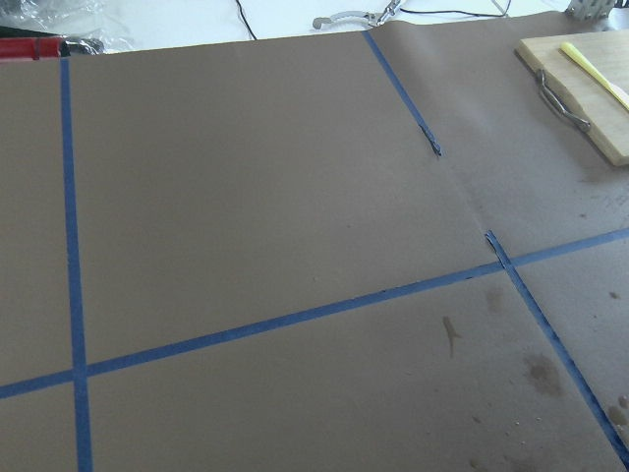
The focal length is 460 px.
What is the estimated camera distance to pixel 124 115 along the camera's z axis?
0.519 meters

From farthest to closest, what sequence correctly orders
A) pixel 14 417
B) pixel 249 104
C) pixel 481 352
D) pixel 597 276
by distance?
pixel 249 104 → pixel 597 276 → pixel 481 352 → pixel 14 417

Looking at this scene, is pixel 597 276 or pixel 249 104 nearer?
pixel 597 276

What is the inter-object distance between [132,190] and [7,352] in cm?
18.2

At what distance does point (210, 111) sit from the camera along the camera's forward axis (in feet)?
1.763

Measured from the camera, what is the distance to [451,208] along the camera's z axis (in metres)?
0.496

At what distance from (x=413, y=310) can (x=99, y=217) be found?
312 mm

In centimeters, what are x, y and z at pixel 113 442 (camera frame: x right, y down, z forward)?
(-14.9, 15.1, 33.8)

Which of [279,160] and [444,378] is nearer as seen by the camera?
[444,378]

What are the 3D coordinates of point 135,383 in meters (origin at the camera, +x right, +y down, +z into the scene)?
(-0.142, 0.115, 0.362)

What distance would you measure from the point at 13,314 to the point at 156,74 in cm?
32.6

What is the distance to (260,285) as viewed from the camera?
421 millimetres

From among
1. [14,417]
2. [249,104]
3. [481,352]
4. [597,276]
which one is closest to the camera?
[14,417]

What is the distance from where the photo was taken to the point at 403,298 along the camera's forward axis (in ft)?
1.408

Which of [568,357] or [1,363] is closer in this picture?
[1,363]

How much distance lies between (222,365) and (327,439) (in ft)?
0.337

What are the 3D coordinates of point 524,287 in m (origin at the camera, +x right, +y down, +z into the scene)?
(0.206, 0.048, 0.450)

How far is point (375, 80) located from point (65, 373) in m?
0.485

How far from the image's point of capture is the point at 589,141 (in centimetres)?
58.2

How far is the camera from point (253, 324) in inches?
15.75

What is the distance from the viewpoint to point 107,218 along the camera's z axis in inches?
17.42

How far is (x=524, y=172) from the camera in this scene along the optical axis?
538 millimetres

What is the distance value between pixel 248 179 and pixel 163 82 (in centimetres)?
18.3
